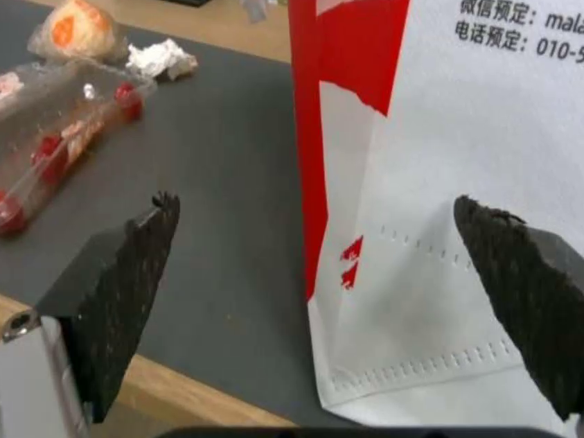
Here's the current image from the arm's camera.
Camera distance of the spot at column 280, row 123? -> 40.8cm.
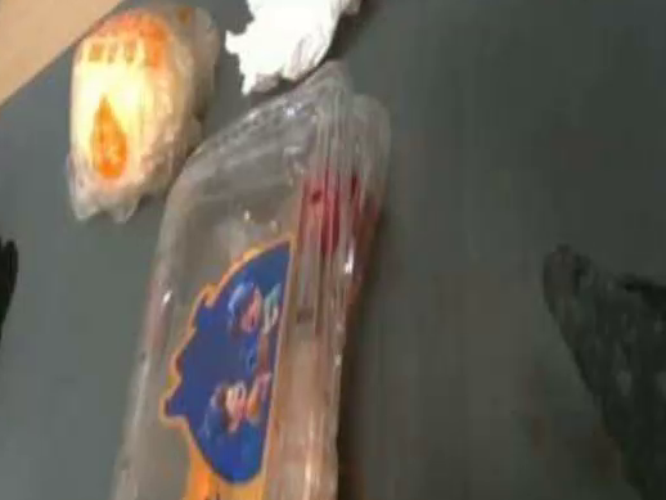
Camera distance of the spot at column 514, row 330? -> 20.4cm.
